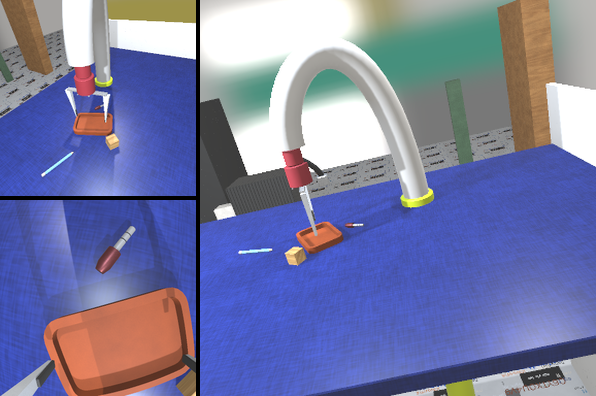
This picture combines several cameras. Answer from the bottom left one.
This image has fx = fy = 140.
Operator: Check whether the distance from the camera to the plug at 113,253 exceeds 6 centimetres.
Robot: yes
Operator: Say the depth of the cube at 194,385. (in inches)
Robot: 4.0 inches
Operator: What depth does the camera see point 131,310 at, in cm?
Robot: 12.1 centimetres
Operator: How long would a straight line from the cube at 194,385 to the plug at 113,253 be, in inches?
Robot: 6.1 inches
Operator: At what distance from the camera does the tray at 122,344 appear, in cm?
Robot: 12.2 centimetres
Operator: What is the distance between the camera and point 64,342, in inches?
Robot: 4.9 inches
